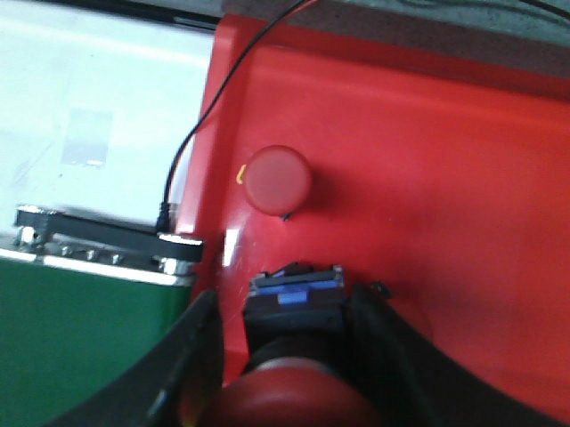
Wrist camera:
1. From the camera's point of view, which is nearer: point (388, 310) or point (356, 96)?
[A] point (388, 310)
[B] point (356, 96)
A
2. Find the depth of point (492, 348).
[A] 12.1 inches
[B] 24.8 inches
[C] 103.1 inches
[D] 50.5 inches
A
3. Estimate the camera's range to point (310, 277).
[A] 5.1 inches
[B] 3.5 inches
A
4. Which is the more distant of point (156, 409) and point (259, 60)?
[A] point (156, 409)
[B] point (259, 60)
B
